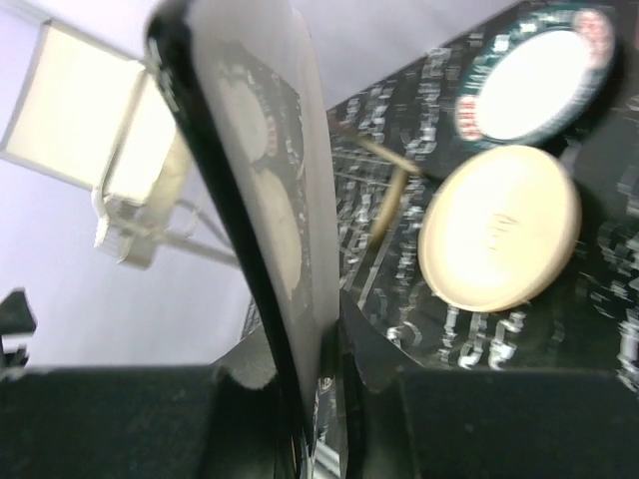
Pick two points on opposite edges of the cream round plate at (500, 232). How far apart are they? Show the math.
Physical size ≈ 19.4 cm
Opposite edges: (453, 305), (547, 154)
Apparent size = √((547 − 453)² + (305 − 154)²) = 178 px
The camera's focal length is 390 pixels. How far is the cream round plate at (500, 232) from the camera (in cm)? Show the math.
Distance from the camera = focal length × physical size / apparent size = 390 × 19.4 / 178 = 42.5 cm
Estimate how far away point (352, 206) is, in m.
0.763
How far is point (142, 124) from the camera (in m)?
0.385
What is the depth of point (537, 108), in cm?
47.6
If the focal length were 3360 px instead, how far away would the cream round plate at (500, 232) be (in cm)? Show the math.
Distance from the camera = focal length × physical size / apparent size = 3360 × 19.4 / 178 = 366.2 cm
